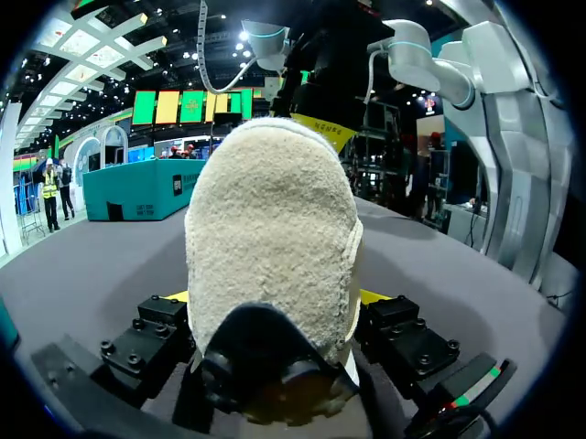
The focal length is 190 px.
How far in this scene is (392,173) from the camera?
2520 mm

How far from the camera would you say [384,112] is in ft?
7.522

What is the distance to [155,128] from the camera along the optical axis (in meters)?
3.859

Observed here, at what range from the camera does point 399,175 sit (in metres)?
2.518

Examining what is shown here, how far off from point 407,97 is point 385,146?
4.767 feet

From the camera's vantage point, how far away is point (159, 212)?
372 millimetres

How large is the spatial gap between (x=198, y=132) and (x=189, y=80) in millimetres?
1747

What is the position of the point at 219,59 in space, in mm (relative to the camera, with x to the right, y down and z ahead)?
(-1828, -4364, 3783)

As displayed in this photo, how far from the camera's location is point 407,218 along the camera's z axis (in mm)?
446

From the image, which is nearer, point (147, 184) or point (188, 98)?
point (147, 184)

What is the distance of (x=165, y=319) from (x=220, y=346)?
39 mm

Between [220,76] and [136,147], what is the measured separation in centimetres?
304.2

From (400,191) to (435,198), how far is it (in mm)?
836

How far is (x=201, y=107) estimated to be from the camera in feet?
13.198

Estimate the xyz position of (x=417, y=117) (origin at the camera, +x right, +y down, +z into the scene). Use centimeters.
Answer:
(229.8, -174.3, 244.5)

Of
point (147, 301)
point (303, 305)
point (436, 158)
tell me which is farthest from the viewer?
point (436, 158)

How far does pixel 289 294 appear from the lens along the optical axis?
1.89 inches

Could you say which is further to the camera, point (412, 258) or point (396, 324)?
point (412, 258)

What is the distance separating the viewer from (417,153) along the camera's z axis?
2486mm

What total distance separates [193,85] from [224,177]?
5962mm

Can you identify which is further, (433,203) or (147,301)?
(433,203)

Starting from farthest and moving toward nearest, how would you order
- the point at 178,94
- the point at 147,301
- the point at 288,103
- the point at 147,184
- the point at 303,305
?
1. the point at 178,94
2. the point at 147,184
3. the point at 288,103
4. the point at 147,301
5. the point at 303,305

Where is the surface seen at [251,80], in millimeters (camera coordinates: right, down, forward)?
(-950, -3832, 4336)
